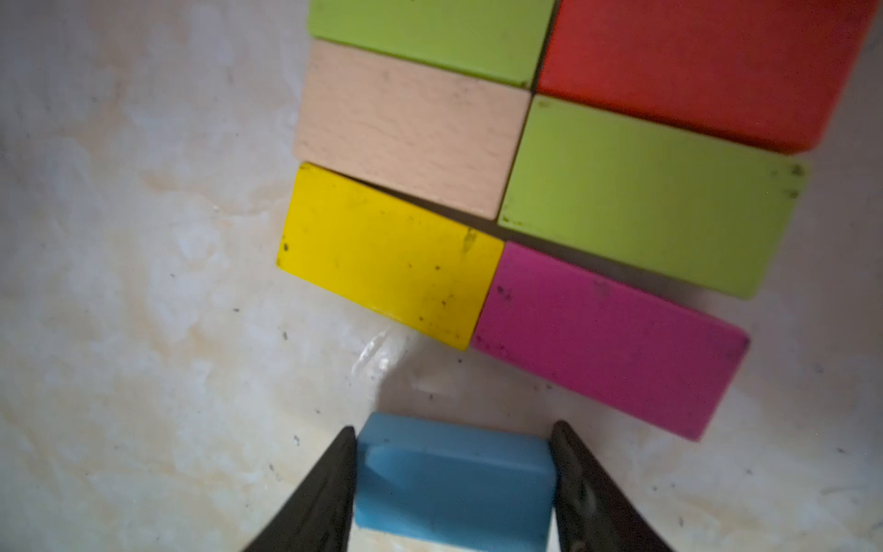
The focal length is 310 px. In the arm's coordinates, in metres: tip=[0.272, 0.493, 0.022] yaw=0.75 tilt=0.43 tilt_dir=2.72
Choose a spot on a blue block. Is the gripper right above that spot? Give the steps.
Blue block: pixel (454, 477)
Spot straight below the gripper: (445, 447)
Gap right in the image: about 0.004 m
Gap up in the image: about -0.003 m
Image right, in the arm's axes = (cos(yaw), sin(yaw)) = (cos(0.75), sin(0.75)) = (0.732, 0.682)
Image up, in the arm's axes = (-sin(yaw), cos(yaw)) = (-0.682, 0.732)
Move = gap right * image right + gap up * image up = 0.004 * (0.732, 0.682) + (-0.003) * (-0.682, 0.732) = (0.005, 0.001) m
Target = tip + move = (0.272, 0.493) + (0.005, 0.001) = (0.277, 0.494) m
Length of the move = sqrt(0.005^2 + 0.001^2) = 0.005 m
Lined up (within 0.02 m)? 0.005 < 0.02, so yes
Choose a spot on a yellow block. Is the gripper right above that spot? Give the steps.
Yellow block: pixel (387, 254)
Spot straight below the gripper: (445, 447)
Gap right in the image: about -0.014 m
Gap up in the image: about 0.055 m
Image right, in the arm's axes = (cos(yaw), sin(yaw)) = (cos(0.75), sin(0.75)) = (0.732, 0.682)
Image up, in the arm's axes = (-sin(yaw), cos(yaw)) = (-0.682, 0.732)
Move = gap right * image right + gap up * image up = -0.014 * (0.732, 0.682) + 0.055 * (-0.682, 0.732) = (-0.048, 0.031) m
Target = tip + move = (0.272, 0.493) + (-0.048, 0.031) = (0.224, 0.524) m
Length of the move = sqrt((-0.048)^2 + 0.031^2) = 0.057 m
Lined up (within 0.02 m)? 0.057 >= 0.02, so no
